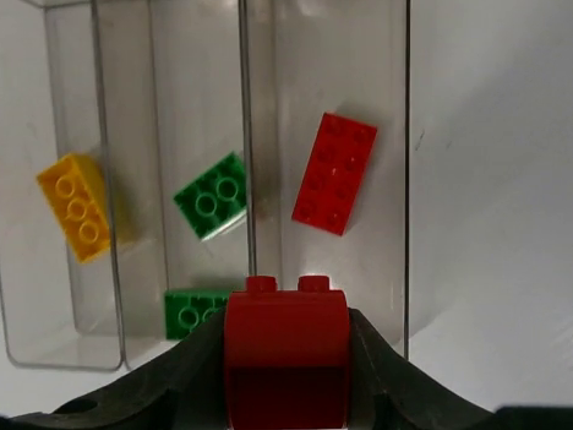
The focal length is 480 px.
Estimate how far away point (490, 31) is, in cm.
26.6
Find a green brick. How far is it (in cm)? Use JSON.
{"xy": [212, 202], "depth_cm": 29.0}
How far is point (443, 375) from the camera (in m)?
0.297
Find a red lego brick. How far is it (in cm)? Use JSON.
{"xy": [339, 158], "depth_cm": 26.9}
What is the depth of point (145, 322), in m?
0.306
